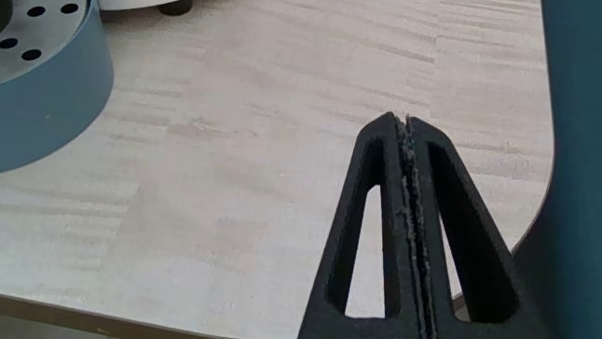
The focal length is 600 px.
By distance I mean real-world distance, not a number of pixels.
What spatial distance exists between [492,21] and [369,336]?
0.321 metres

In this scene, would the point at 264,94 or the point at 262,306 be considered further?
the point at 264,94

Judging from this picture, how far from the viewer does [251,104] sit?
1.022ft

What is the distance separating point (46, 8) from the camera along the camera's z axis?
28.6 centimetres

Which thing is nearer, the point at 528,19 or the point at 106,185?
the point at 106,185

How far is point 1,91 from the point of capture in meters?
0.253

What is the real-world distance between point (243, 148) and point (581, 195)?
0.495 meters

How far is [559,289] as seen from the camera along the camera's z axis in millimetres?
585

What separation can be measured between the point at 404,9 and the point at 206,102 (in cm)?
14.1

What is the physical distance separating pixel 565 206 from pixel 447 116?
0.402 m

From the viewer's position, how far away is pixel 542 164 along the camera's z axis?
0.954ft

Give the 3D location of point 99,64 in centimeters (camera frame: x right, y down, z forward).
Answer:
(-9.7, -5.1, 29.5)

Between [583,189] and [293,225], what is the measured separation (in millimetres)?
506

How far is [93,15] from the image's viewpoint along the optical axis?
286 mm

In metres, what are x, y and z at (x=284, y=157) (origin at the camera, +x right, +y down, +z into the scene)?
(-0.007, -0.006, 0.290)

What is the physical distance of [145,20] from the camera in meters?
0.353

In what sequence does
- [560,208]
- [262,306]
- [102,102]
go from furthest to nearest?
[560,208] > [102,102] > [262,306]

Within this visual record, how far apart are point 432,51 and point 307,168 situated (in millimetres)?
115

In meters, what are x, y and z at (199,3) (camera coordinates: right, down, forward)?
(-0.060, -0.101, 0.366)

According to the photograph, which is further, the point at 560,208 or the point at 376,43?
the point at 560,208

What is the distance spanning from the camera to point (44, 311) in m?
0.242

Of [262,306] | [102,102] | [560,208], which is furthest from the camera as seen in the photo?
[560,208]

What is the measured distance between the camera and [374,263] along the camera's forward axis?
257mm
